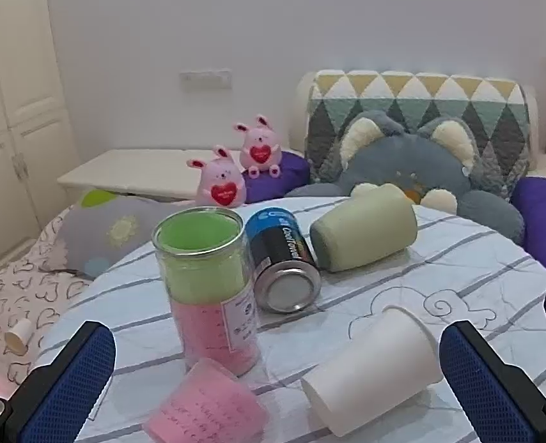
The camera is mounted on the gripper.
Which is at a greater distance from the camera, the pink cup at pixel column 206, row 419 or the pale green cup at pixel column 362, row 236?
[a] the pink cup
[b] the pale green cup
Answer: b
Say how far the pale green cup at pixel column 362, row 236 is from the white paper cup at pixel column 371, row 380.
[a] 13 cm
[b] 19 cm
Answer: b
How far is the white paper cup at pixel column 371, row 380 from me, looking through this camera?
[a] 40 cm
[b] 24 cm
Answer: b
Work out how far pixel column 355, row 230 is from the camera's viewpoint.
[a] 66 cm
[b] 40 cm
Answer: b
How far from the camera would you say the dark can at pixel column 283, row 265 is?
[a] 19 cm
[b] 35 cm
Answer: b
